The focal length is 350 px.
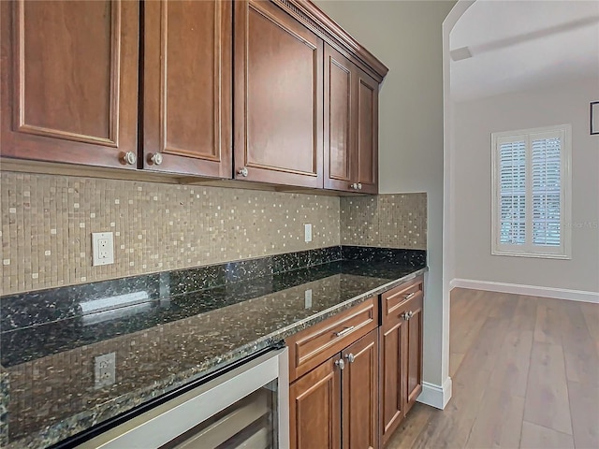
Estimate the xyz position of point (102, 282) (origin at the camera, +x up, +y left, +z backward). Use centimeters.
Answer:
(-21, 70, -126)

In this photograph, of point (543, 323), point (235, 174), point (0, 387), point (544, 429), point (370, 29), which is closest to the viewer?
point (0, 387)

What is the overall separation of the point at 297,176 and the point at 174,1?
2.75 feet

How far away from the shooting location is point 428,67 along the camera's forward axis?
2297 millimetres

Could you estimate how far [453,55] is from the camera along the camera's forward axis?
3914 millimetres

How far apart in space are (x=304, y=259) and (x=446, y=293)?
975 millimetres

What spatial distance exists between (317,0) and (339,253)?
1.86m

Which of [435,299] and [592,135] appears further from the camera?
[592,135]

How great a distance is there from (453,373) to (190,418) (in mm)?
2524

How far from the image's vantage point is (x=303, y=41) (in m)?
1.72

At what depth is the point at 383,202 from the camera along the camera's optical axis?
2480 mm

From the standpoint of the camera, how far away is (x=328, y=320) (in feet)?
4.33

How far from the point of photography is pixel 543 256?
16.6ft

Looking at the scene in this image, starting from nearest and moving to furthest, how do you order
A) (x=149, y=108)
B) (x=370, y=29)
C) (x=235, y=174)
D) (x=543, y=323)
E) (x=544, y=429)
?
(x=149, y=108), (x=235, y=174), (x=544, y=429), (x=370, y=29), (x=543, y=323)

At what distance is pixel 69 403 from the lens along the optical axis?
65 centimetres

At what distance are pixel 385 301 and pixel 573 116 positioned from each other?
483 cm

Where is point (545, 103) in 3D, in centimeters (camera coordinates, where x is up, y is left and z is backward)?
(171, -346, -498)

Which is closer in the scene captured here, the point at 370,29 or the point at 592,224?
the point at 370,29

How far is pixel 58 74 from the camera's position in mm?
887

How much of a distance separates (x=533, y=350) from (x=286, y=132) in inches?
122

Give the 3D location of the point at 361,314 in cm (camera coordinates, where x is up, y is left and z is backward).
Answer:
(-40, -27, -155)

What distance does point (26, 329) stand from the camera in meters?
1.06
